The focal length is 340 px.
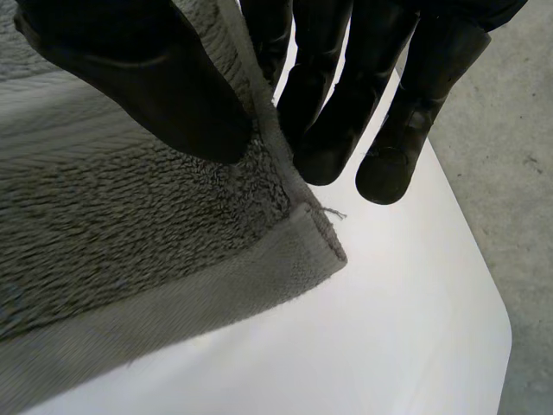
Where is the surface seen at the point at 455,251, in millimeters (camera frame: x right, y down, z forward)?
(253, 64, 469)

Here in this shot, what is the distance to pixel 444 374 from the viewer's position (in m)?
0.371

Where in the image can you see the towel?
(130,225)

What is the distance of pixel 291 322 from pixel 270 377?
4.1 centimetres

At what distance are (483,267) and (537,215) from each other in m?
0.104

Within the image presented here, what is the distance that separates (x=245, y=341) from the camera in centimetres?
22.2

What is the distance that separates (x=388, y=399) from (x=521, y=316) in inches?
13.78

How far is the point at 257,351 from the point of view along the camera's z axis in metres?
0.226

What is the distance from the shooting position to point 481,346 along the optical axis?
44.4cm

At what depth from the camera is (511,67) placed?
1.439 ft

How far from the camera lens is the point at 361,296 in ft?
1.034

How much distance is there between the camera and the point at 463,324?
1.397 feet

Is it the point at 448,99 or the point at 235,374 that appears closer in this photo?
the point at 235,374

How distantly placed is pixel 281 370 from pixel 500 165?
43.4 cm

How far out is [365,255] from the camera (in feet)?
1.115

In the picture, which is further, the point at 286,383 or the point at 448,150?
the point at 448,150

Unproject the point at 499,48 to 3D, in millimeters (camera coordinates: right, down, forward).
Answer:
(296, -204, 441)

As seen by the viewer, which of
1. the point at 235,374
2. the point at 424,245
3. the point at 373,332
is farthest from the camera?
the point at 424,245
